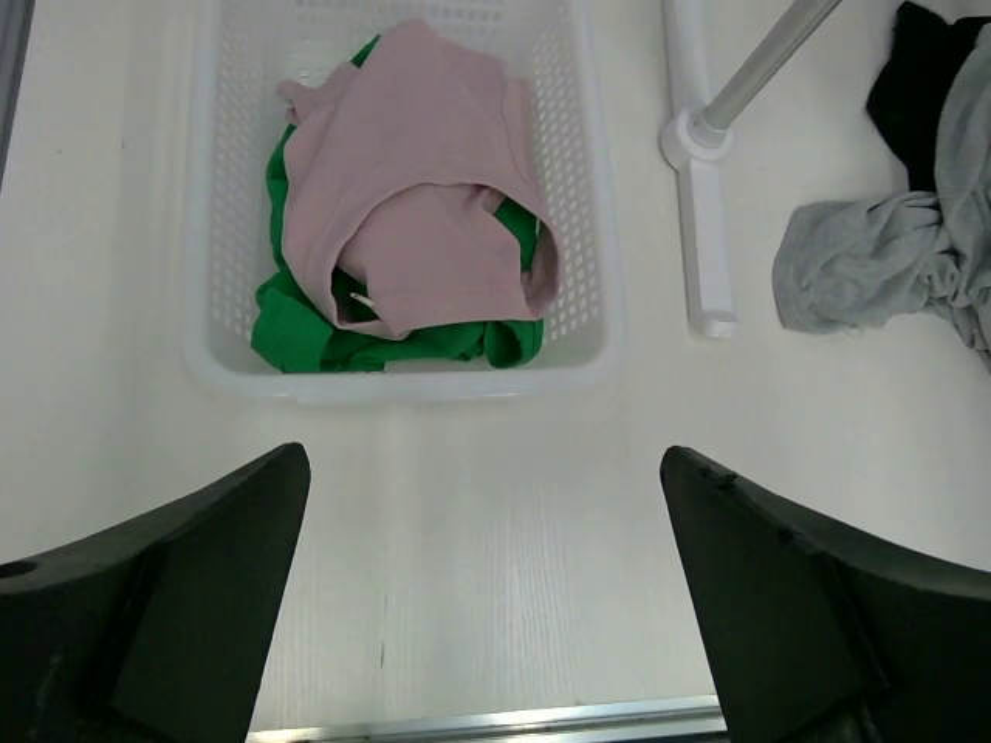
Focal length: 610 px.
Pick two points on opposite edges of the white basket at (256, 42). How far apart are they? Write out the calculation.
Real size ≈ 26.3 cm
Edge pixels: (188, 202), (612, 202)
Apparent size = 612 - 188 = 424 px
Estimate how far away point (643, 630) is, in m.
0.443
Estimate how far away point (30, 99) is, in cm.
45.4
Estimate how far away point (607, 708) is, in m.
0.427
